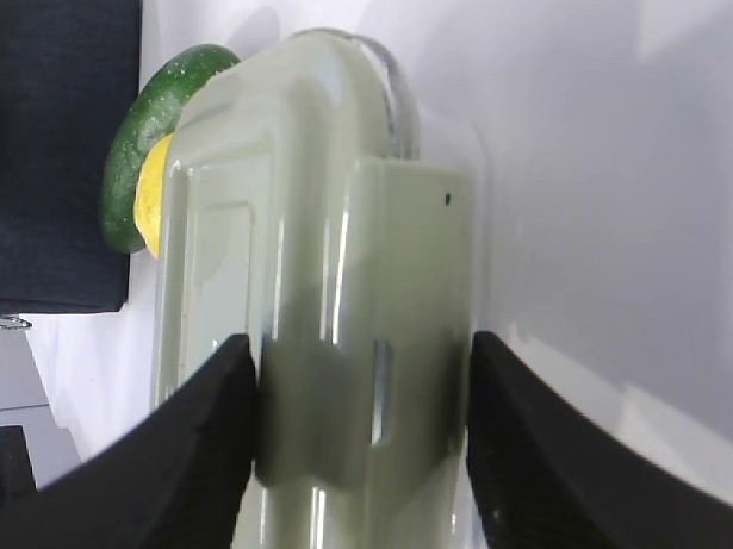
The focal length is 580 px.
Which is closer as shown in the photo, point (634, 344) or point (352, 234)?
point (352, 234)

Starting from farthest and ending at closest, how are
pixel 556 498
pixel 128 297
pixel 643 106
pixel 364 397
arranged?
pixel 128 297 → pixel 643 106 → pixel 364 397 → pixel 556 498

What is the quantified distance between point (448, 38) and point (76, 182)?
0.293 metres

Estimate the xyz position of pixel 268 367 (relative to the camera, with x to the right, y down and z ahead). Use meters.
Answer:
(-0.018, 0.017, 0.110)

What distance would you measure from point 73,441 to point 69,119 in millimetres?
297

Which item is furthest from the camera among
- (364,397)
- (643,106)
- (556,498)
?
(643,106)

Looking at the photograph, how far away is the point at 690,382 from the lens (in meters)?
0.116

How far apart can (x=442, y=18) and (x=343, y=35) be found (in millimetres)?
51

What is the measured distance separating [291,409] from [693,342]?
0.258 feet

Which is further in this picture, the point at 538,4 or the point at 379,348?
the point at 538,4

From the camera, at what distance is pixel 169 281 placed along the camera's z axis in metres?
0.161

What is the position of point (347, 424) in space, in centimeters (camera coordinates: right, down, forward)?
(-0.3, 2.4, 9.6)

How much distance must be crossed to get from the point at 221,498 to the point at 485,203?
10.0cm

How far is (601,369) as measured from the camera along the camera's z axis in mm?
131

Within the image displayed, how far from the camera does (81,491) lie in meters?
0.070

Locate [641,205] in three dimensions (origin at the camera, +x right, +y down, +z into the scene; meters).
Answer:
(0.058, -0.015, 0.124)

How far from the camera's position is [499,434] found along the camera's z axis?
0.326 ft

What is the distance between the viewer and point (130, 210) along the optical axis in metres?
0.308

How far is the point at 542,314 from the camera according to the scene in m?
0.143

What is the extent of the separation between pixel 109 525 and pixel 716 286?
10.9cm

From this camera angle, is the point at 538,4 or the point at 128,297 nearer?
the point at 538,4

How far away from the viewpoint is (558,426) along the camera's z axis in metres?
0.085

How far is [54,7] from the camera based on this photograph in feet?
1.222
